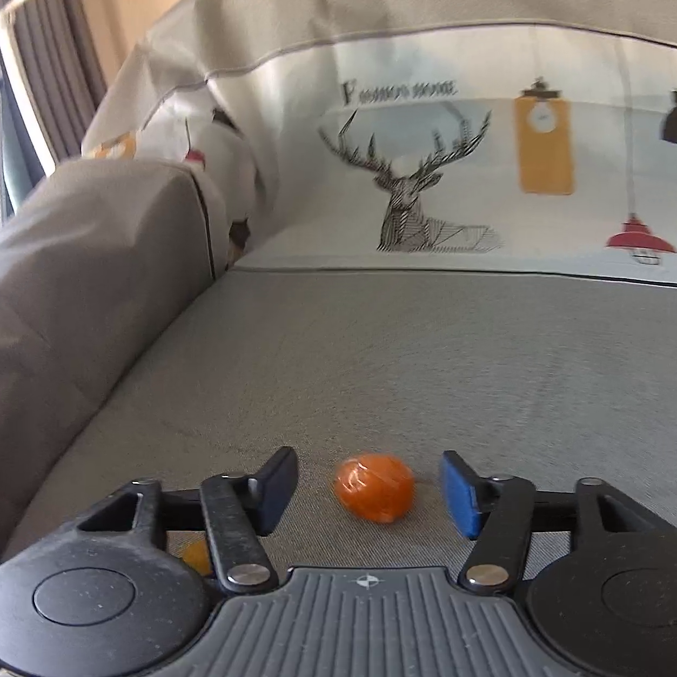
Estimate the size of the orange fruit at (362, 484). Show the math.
Actual size ≈ 4.0 cm
Edges: (335, 479), (413, 494)
Size in the image = √((413 − 335)² + (494 − 479)²) = 79 px
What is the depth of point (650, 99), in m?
0.279
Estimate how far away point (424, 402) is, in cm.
25.3
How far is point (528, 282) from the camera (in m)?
0.321
